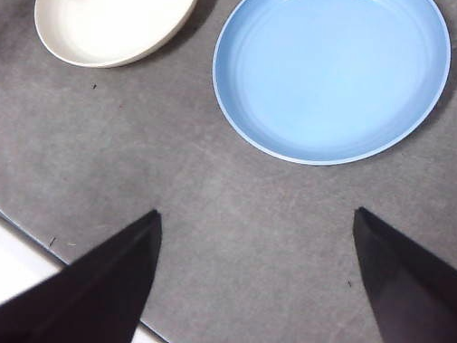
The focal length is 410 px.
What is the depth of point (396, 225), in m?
0.310
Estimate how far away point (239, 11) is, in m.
0.390
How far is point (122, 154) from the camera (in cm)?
39.4
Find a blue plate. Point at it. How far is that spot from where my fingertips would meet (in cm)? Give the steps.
Where the fingertips would meet: pixel (260, 222), depth ≈ 12.3 cm
Blue plate: pixel (333, 55), depth ≈ 37.1 cm
Forward = object depth - fingertip depth = 37.1 - 12.3 = 24.8 cm
Right of the fingertips ≈ 6.9 cm
Down from the fingertips ≈ -9.2 cm
Straight-line distance = √(forward² + right² + down²) = √(24.8² + 6.9² + (-9.2)²) = 27.3 cm
